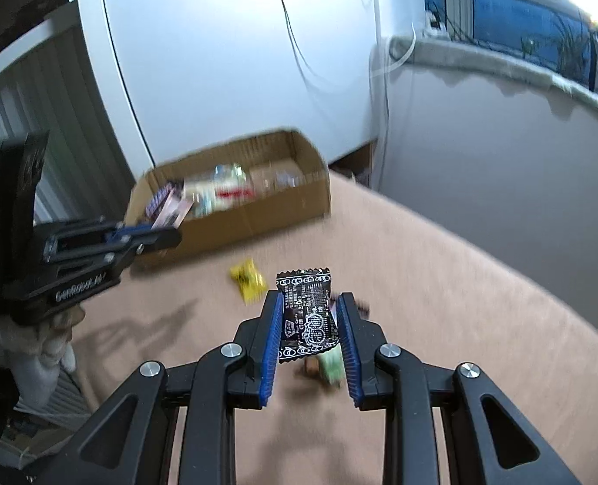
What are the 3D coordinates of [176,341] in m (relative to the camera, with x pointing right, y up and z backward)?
(-0.121, -0.098, -0.231)

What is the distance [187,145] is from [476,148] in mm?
649

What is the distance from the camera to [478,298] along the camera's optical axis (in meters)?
0.219

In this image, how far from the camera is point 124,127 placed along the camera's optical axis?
31.7cm

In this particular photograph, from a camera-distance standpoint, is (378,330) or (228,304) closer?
(378,330)

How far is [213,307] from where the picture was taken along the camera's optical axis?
0.259 m

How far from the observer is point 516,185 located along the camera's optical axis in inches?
19.01

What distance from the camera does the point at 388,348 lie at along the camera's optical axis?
0.077 metres

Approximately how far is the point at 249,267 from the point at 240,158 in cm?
21.4

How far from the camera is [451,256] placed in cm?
26.1

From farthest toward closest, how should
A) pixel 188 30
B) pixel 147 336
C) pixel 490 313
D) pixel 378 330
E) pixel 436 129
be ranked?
pixel 436 129 → pixel 188 30 → pixel 147 336 → pixel 490 313 → pixel 378 330

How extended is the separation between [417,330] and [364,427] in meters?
0.098

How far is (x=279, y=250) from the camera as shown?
0.305 metres

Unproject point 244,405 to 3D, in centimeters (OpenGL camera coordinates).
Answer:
(-1.6, -4.7, -6.6)

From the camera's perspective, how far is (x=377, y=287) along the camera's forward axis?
25.2 cm

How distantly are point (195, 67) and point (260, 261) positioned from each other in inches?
13.12

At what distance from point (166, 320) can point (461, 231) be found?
782mm

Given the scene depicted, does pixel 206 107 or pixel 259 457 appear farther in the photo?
pixel 206 107

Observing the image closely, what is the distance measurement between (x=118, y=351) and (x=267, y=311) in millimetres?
238

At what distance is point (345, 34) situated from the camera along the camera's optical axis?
485mm

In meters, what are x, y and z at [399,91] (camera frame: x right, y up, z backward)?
(0.273, 0.414, -0.612)

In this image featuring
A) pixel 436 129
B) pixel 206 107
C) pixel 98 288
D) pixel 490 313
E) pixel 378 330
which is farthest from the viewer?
pixel 436 129
